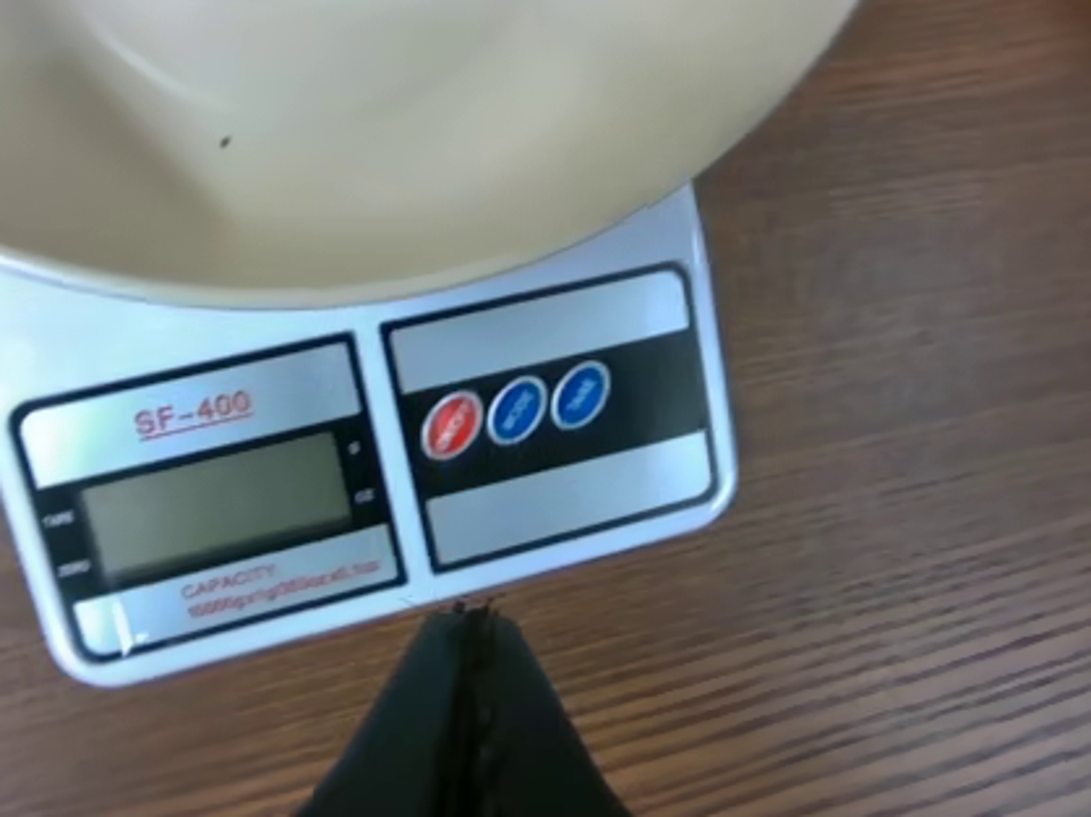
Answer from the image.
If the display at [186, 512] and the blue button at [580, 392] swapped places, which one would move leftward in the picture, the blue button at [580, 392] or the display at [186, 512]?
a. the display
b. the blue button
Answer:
b. the blue button
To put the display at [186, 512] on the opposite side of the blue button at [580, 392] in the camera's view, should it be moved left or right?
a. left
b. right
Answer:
b. right
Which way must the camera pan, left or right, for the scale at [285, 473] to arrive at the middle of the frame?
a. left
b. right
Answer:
a. left
